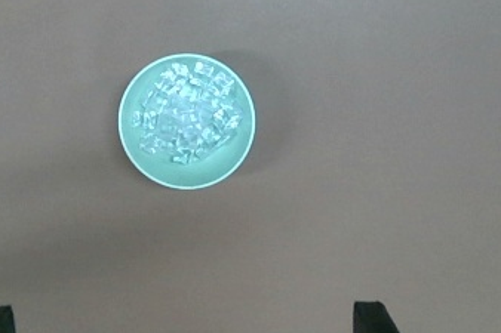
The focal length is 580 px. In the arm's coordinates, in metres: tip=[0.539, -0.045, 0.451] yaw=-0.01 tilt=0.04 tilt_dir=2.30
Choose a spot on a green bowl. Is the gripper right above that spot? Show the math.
Green bowl: pixel (194, 176)
Where the gripper would land: (218, 126)
Error right in the picture ~ -0.024 m
Error up in the picture ~ -0.050 m
Picture right, in the arm's axes = (cos(yaw), sin(yaw)) = (cos(-0.01), sin(-0.01)) = (1.000, -0.010)
Picture up, in the arm's axes = (-sin(yaw), cos(yaw)) = (0.010, 1.000)
Move = error right * picture right + error up * picture up = -0.024 * (1.000, -0.010) + (-0.050) * (0.010, 1.000) = (-0.025, -0.050) m
Target = tip + move = (0.539, -0.045) + (-0.025, -0.050) = (0.514, -0.095) m
Distance to move = sqrt((-0.025)**2 + (-0.050)**2) = 0.056 m
Lined up (within 0.02 m)? 0.056 >= 0.02, so no
